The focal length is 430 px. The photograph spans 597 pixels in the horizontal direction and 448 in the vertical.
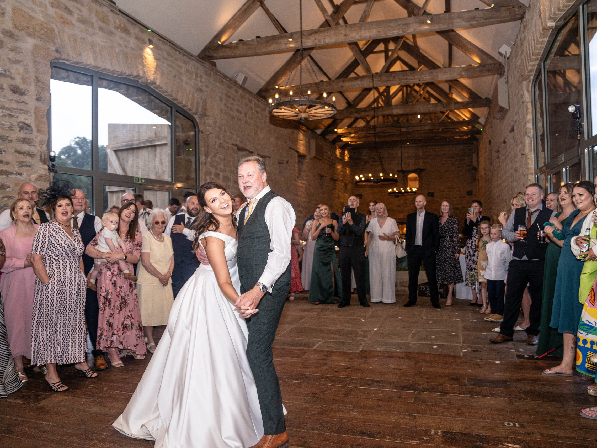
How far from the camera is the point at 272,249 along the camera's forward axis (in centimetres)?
212

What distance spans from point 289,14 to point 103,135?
4.81 metres

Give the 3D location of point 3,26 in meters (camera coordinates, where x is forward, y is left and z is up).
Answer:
(4.66, 3.12, 2.09)

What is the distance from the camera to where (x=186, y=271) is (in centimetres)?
473

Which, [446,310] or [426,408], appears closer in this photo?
[426,408]

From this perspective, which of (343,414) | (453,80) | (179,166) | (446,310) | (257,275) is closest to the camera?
(257,275)

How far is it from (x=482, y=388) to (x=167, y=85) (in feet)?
21.3

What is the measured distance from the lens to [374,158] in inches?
742

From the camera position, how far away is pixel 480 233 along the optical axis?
5.84m

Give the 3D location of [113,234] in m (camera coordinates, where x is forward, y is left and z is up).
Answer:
(3.92, 1.66, -0.10)

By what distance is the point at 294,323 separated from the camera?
5222 mm

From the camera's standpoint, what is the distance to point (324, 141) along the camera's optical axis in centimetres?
1547

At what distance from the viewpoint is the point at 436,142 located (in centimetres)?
1785

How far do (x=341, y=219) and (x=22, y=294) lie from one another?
4.01 meters

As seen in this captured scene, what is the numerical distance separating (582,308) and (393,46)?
10564 millimetres

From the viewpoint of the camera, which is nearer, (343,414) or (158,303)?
(343,414)

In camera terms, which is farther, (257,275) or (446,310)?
(446,310)

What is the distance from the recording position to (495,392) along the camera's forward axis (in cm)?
287

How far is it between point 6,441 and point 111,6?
5.69 metres

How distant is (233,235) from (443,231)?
15.3 ft

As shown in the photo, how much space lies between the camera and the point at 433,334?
178 inches

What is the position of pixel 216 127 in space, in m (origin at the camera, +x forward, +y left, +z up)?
(8.65, 1.63, 1.93)

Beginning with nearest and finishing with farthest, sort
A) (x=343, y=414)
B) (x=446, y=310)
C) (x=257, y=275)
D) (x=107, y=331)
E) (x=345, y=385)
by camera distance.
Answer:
(x=257, y=275) → (x=343, y=414) → (x=345, y=385) → (x=107, y=331) → (x=446, y=310)
